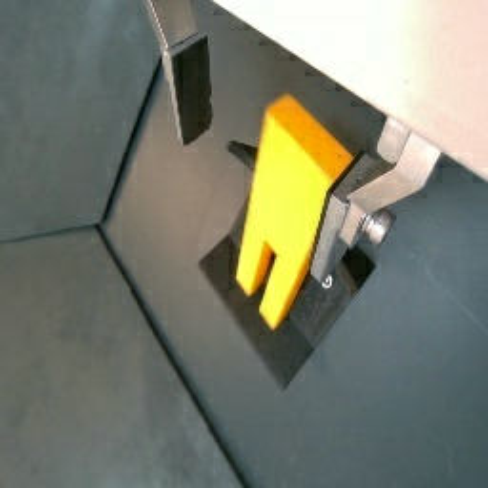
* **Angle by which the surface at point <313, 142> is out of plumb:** 41°
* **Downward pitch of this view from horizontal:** 59°
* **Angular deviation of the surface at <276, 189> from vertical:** 53°
